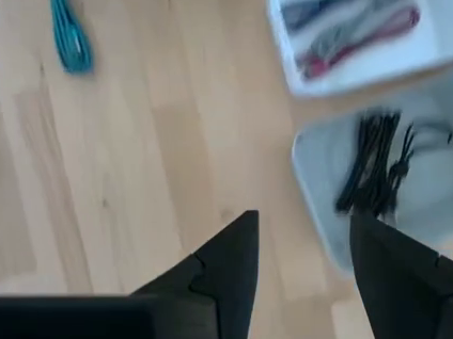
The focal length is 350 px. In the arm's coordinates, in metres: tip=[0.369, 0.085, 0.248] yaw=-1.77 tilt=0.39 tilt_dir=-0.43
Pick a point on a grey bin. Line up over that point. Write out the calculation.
Grey bin: at (437, 190)
Going straight down, the gripper lands at: (261, 190)
Error right in the picture: about 0.196 m
Error up in the picture: about 0.000 m
Picture right, in the arm's axes = (cos(yaw), sin(yaw)) = (cos(-1.77), sin(-1.77)) = (-0.198, -0.980)
Picture up, in the arm's axes = (-sin(yaw), cos(yaw)) = (0.980, -0.198)
Move = error right * picture right + error up * picture up = 0.196 * (-0.198, -0.980) + 0.000 * (0.980, -0.198) = (-0.039, -0.192) m
Goal = tip + move = (0.369, 0.085) + (-0.039, -0.192) = (0.330, -0.107) m
Distance to move = sqrt((-0.039)^2 + (-0.192)^2) = 0.196 m
Lined up already (within 0.02 m)? 0.196 >= 0.02, so no
